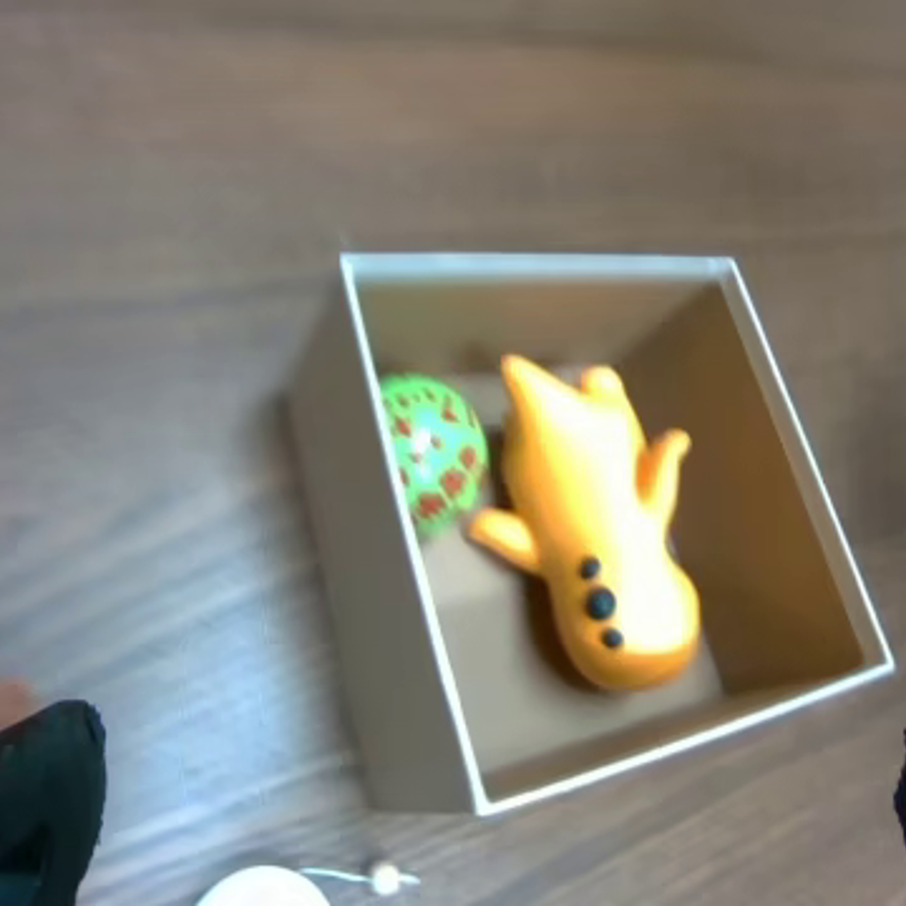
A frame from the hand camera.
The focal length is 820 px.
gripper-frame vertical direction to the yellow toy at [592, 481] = down
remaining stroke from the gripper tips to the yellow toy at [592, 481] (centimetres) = 23
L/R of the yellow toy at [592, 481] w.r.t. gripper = right
